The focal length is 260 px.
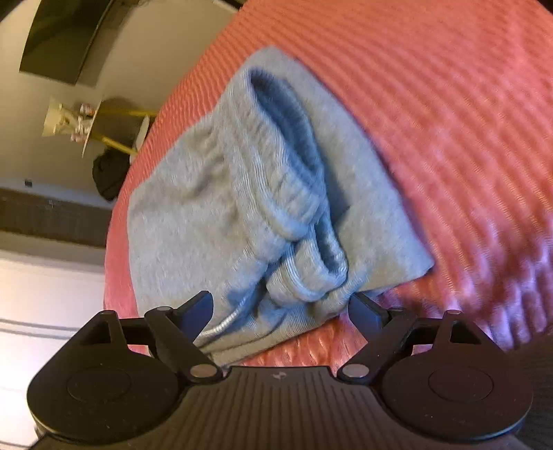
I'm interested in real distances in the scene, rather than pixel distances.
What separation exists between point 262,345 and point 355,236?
4.42 inches

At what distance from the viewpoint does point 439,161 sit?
13.4cm

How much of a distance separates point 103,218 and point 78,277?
1.457 metres

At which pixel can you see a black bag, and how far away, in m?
(107,173), 1.673 m

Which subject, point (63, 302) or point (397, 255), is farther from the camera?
point (63, 302)

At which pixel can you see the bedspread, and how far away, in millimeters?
(449,121), 129 millimeters

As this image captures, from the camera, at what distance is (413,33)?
14.5 cm

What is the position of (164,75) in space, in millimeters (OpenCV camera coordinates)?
(-833, -1131, 1463)

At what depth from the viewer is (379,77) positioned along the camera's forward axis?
0.548 feet

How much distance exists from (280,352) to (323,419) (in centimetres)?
16.7

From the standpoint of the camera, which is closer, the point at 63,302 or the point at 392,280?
the point at 392,280

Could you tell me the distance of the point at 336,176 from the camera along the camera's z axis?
0.162 m

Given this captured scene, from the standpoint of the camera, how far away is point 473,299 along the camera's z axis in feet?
0.364

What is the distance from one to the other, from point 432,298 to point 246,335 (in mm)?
137

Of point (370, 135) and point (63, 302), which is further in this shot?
point (63, 302)

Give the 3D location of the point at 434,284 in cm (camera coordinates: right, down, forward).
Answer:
(8.8, 2.9, 12.9)

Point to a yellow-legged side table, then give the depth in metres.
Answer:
[119, 145], 1.458 metres

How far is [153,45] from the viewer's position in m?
1.230

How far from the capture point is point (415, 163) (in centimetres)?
14.5

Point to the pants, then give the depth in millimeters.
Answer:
(283, 194), 126 millimeters

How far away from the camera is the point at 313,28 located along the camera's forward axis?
8.85 inches
